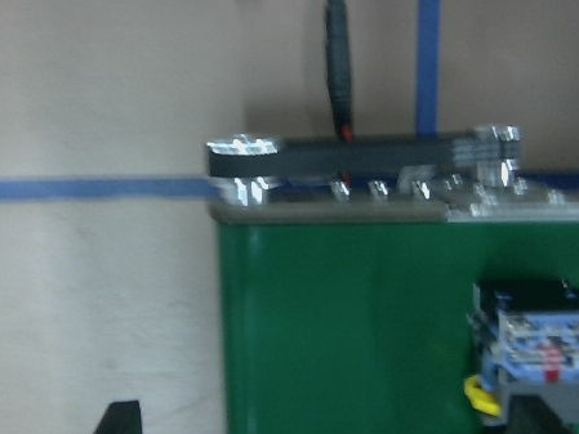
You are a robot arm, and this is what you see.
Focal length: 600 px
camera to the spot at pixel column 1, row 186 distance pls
326 mm
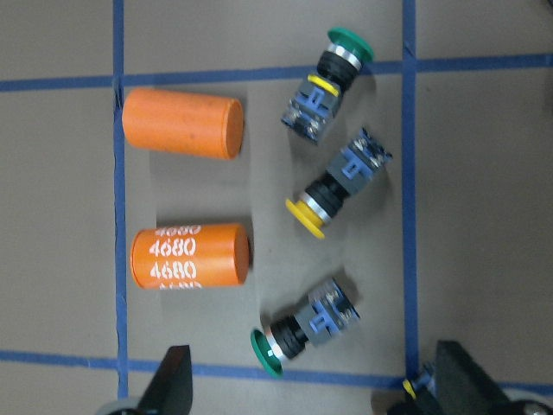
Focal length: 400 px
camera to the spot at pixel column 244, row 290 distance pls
331 mm
